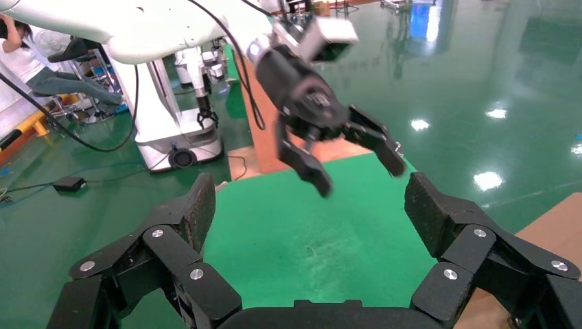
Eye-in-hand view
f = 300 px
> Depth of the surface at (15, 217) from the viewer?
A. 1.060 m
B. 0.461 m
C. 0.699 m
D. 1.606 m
D
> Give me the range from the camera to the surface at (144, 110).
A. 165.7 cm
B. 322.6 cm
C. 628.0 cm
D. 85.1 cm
A
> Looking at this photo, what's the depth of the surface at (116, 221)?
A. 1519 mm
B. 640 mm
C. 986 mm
A
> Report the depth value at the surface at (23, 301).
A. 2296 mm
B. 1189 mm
B
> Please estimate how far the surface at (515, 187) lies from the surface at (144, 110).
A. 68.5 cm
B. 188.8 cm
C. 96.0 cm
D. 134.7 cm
B
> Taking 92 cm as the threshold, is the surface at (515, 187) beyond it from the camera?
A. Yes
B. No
A
